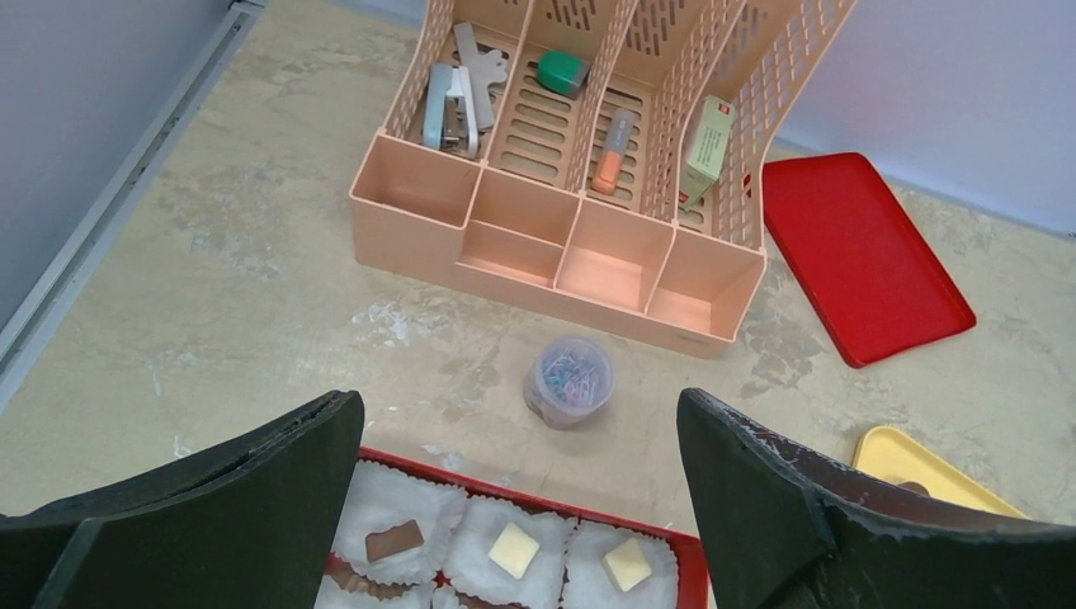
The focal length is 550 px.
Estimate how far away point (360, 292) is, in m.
0.44
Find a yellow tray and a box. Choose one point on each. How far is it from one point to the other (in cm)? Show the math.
Yellow tray: at (895, 457), depth ≈ 49.7 cm
Box: at (711, 126), depth ≈ 55.2 cm
Difference across the image ≈ 35.7 cm
Depth difference = 55.2 - 49.7 = 5.5 cm
Straight-line distance = sqrt(difference across the image^2 + depth difference^2) = sqrt(35.7^2 + 5.5^2) = 36.1 cm
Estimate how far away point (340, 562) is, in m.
0.34
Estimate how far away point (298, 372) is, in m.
0.40
